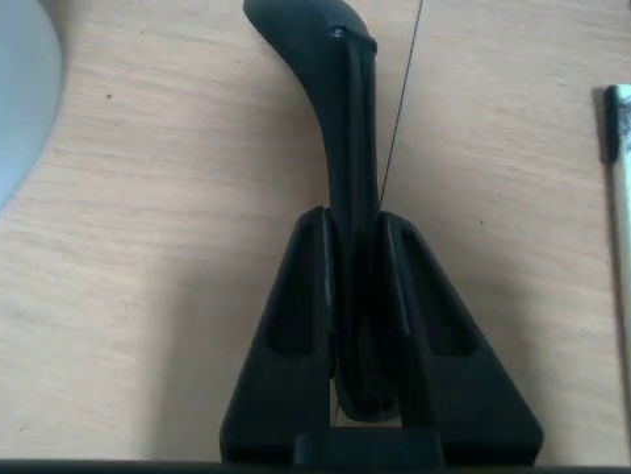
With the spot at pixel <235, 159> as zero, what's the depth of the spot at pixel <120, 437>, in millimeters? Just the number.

-23

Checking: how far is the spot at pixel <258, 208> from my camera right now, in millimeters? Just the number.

163

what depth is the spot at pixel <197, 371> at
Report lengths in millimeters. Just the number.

148

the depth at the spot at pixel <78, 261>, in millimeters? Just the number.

158

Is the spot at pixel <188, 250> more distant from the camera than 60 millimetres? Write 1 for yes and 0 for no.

1

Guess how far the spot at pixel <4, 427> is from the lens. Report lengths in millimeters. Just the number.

144

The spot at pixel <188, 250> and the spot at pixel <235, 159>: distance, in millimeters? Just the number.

38

